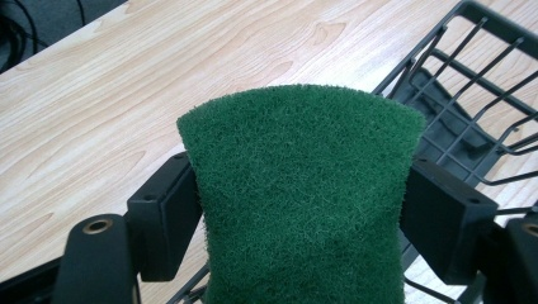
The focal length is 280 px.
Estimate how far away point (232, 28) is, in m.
0.28
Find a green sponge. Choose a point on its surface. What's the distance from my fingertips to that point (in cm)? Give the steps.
Where the fingertips would meet: pixel (292, 170), depth ≈ 11.4 cm
Green sponge: pixel (300, 148), depth ≈ 7.1 cm
Ahead = object depth − fingertip depth = 7.1 − 11.4 = -4.3 cm
Right of the fingertips ≈ -0.2 cm
Down from the fingertips ≈ -0.8 cm
Straight-line distance = √(ahead² + right² + down²) = √((-4.3)² + (-0.2)² + (-0.8)²) = 4.4 cm
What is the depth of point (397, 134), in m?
0.07
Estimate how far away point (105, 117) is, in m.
0.27
